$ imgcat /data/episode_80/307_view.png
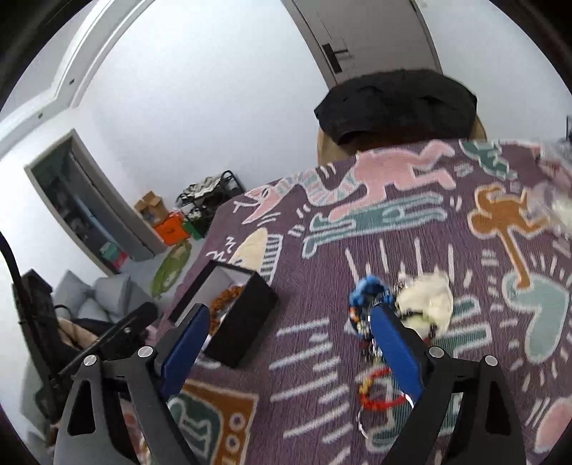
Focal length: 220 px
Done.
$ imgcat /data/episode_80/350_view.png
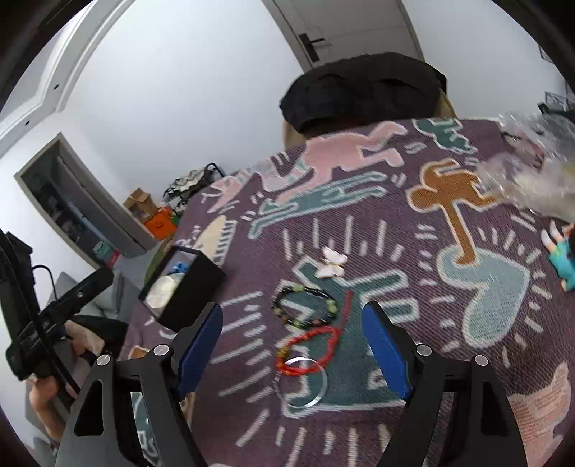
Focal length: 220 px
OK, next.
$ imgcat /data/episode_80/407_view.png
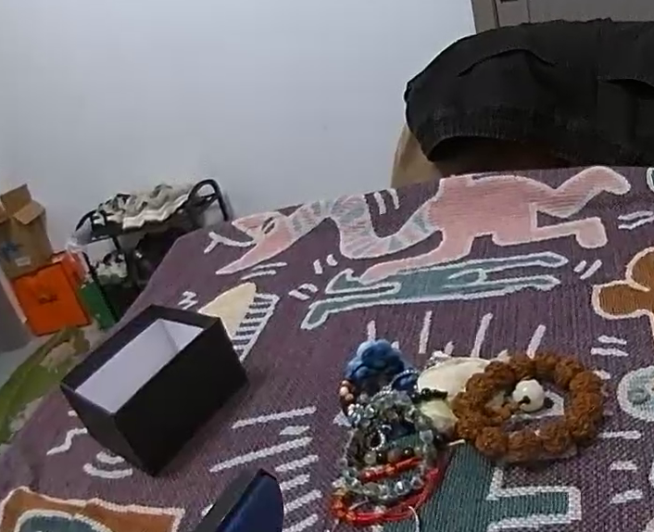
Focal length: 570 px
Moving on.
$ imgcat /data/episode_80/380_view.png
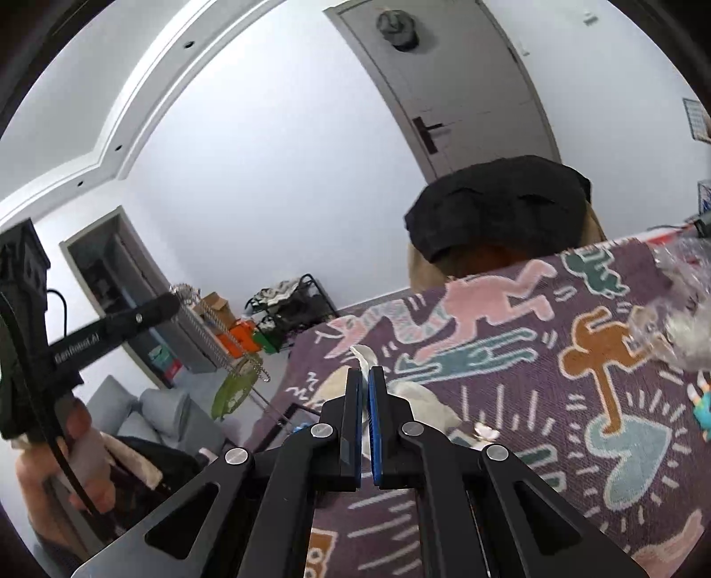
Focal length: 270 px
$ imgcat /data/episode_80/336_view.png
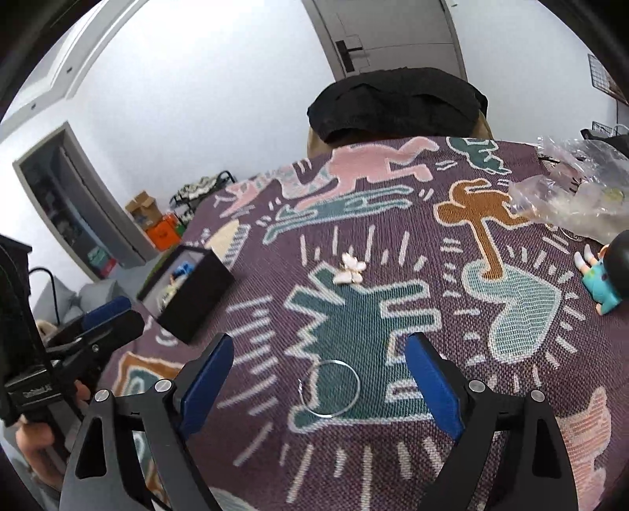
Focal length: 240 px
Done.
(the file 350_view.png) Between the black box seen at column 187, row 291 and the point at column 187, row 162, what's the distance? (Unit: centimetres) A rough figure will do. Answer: ~195 centimetres
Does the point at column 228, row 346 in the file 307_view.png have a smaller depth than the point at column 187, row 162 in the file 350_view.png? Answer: Yes
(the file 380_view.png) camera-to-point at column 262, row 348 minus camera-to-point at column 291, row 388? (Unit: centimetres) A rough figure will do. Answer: ~195 centimetres
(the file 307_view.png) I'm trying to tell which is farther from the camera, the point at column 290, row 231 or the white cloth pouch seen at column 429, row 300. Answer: The point at column 290, row 231
